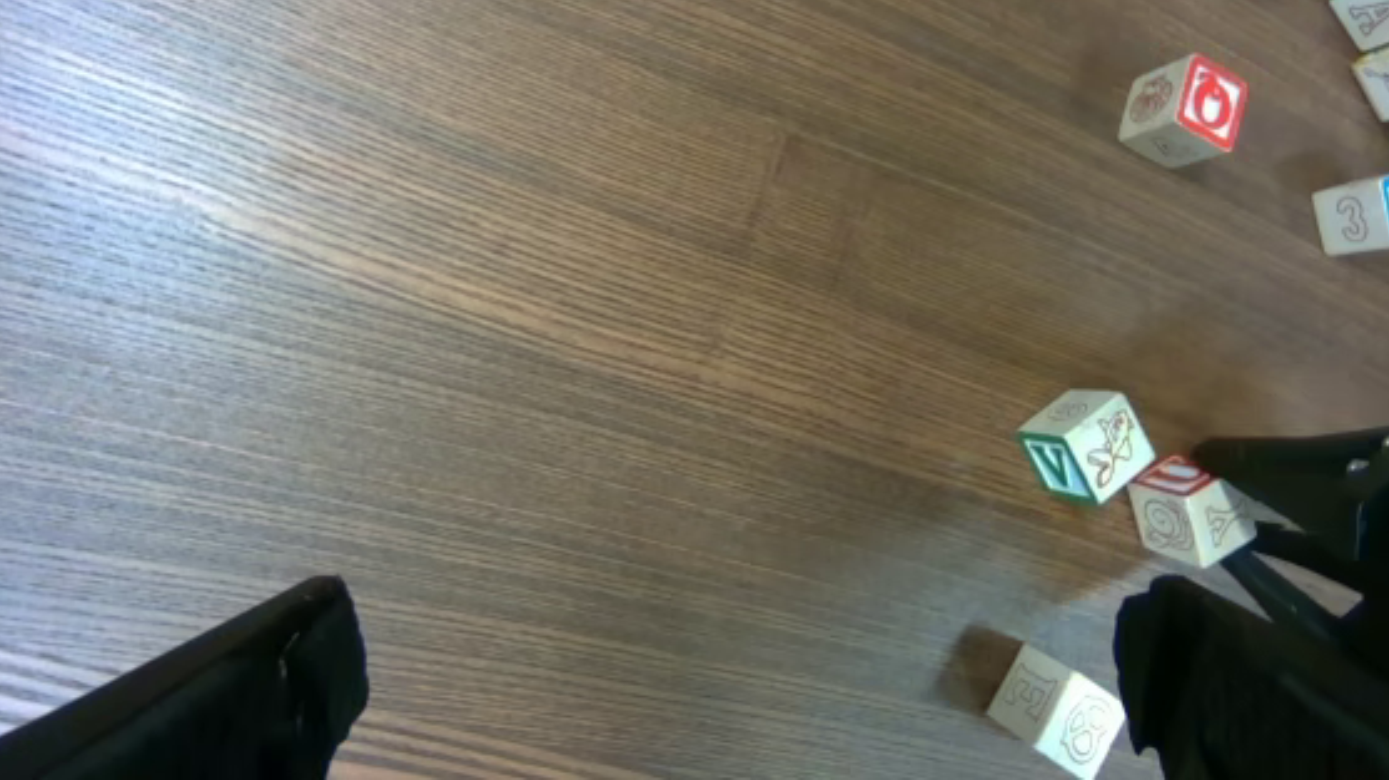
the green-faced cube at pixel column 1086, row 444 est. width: 4.0 cm
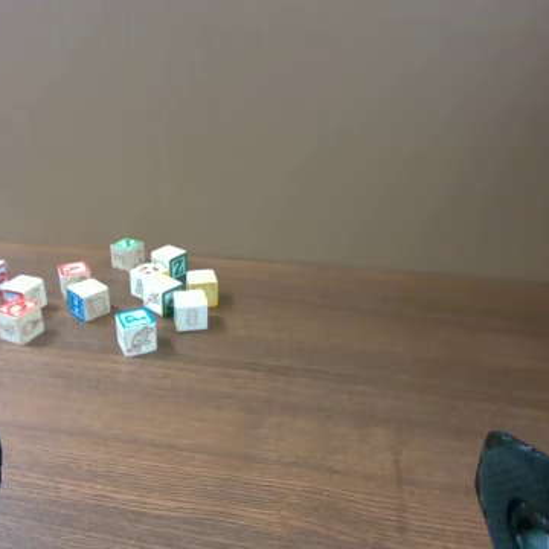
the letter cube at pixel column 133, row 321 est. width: 3.2 cm
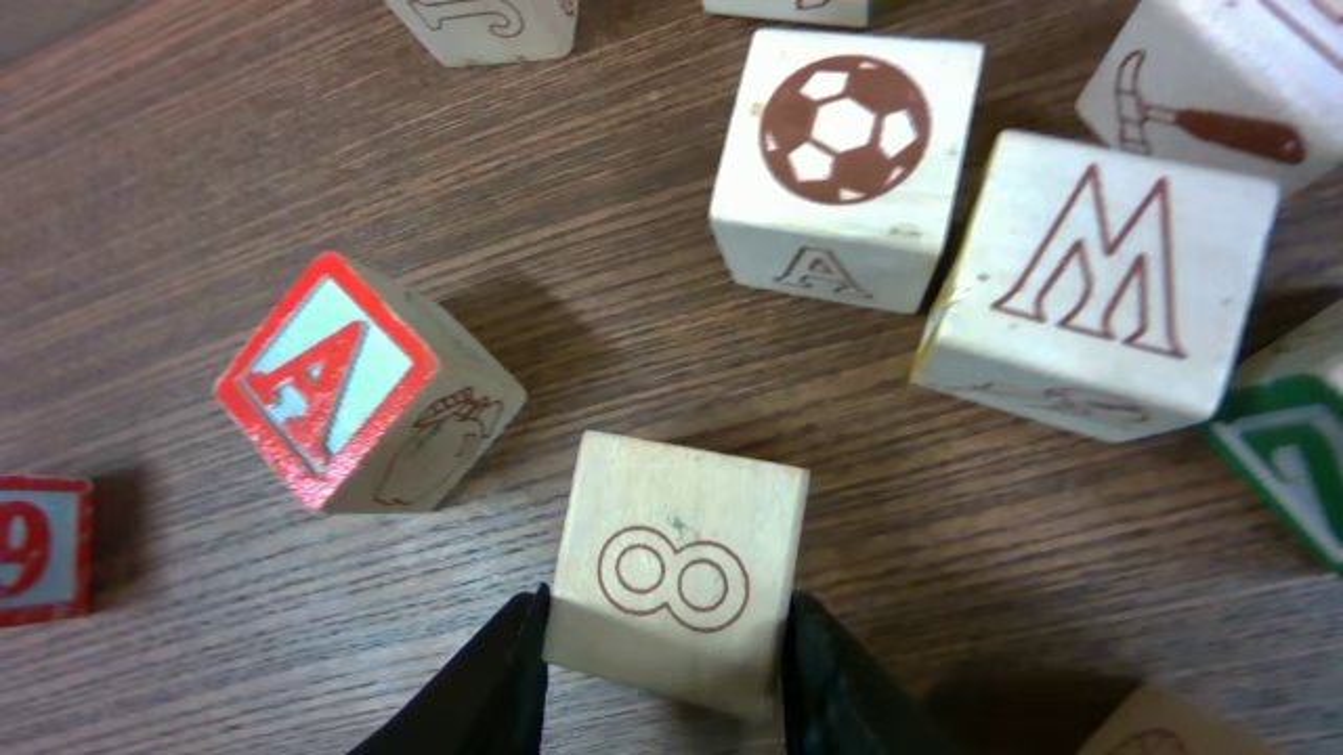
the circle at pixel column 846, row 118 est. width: 2.2 cm
